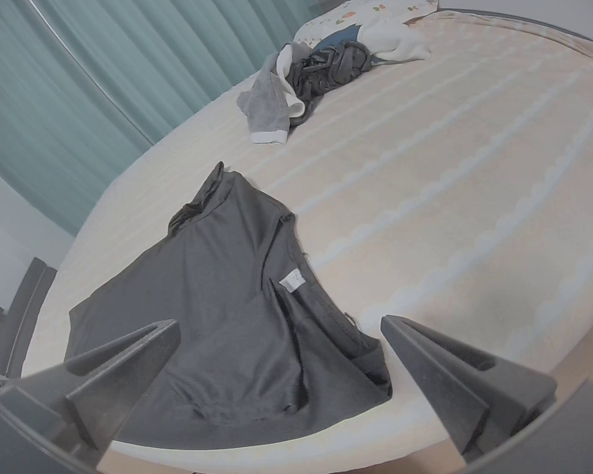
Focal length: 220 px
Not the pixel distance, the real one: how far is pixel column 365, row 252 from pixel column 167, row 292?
276 millimetres
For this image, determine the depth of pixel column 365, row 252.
206 millimetres
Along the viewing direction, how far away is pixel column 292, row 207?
283 millimetres
